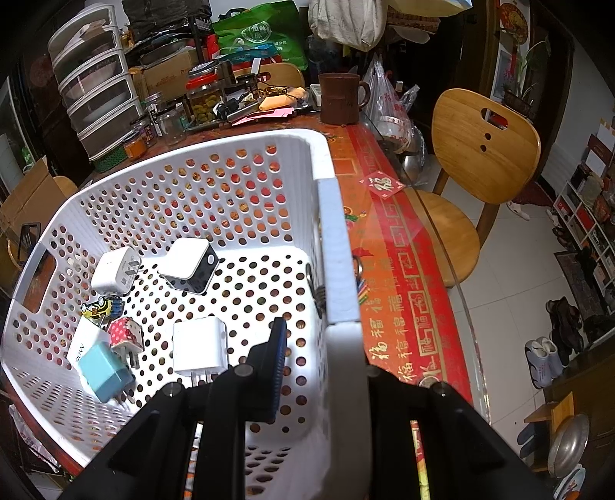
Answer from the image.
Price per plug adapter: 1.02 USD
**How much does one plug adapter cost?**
One plug adapter costs 1.02 USD.

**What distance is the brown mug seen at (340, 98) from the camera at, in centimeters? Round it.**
40

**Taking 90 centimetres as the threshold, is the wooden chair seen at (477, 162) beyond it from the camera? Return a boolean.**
False

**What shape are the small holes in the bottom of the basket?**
Round

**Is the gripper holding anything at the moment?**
No, the gripper doesn't appear to be holding anything.

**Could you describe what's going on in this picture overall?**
A white plastic basket with several plugs or chargers in it sits on a table with a red patterned cover, with black gripper fingers in front. Behind it, the table is cluttered with jars, bags and a mug. A wooden chair stands to the right, with shoes on the tiled floor beyond.

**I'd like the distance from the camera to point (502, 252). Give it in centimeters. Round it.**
113

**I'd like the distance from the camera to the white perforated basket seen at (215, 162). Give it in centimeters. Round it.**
17

